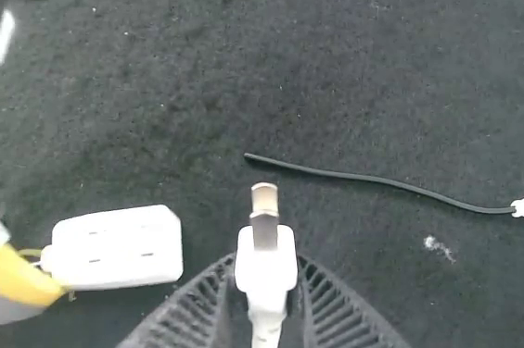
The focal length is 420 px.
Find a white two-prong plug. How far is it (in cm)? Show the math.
Location: (264, 258)
Edges: (235, 272), (297, 272)
Size in the image = 297 - 235 = 62 px
Physical size: about 1.7 cm
Depth = focal length * physical size / size in the image = 420 * 1.7 / 62 = 11.5 cm
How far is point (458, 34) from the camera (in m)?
0.221
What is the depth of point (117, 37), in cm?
21.5
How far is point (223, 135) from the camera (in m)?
0.205
